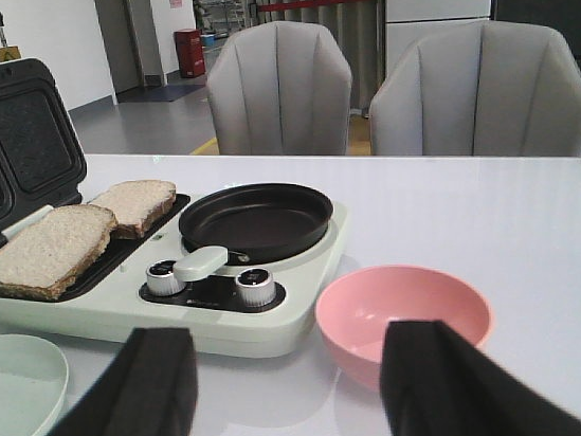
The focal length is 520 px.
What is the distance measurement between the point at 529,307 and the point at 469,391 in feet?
1.50

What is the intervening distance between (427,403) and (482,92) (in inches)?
52.40

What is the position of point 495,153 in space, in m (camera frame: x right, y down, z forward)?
(0.501, -0.156, 1.294)

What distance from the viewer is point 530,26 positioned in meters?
1.24

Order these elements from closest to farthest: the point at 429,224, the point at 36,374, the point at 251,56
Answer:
the point at 36,374, the point at 429,224, the point at 251,56

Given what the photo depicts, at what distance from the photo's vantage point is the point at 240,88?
181.8cm

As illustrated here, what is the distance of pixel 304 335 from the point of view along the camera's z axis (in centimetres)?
43.0

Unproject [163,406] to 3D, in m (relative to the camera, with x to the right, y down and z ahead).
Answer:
(-0.021, 0.031, 0.084)

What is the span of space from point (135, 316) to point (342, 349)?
0.18 metres

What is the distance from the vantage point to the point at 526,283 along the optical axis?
535 mm

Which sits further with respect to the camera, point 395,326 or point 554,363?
point 554,363

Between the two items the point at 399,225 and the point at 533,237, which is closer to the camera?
the point at 533,237

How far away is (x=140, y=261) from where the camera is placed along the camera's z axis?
517 mm

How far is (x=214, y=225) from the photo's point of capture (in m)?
0.58

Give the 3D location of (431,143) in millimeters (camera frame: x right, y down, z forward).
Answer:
(358, -190, 1340)

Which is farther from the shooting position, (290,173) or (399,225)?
(290,173)

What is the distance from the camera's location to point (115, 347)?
0.49m

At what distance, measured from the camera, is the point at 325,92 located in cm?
176.4

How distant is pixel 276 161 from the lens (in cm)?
95.5

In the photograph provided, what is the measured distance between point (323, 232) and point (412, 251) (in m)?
0.14

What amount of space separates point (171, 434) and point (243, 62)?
182.0 centimetres

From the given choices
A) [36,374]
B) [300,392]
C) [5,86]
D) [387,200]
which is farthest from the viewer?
[387,200]

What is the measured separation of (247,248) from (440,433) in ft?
1.35
